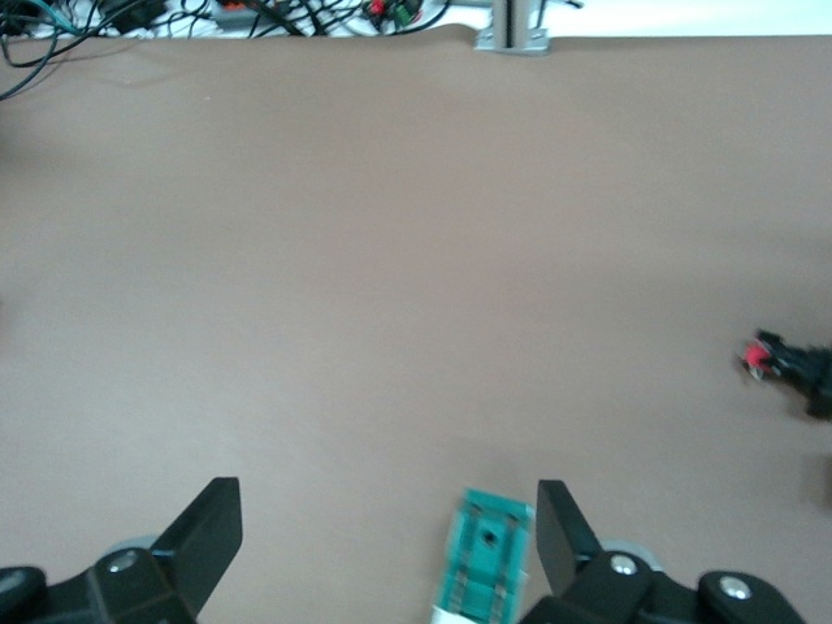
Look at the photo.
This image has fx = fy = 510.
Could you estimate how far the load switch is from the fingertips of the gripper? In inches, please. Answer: 6
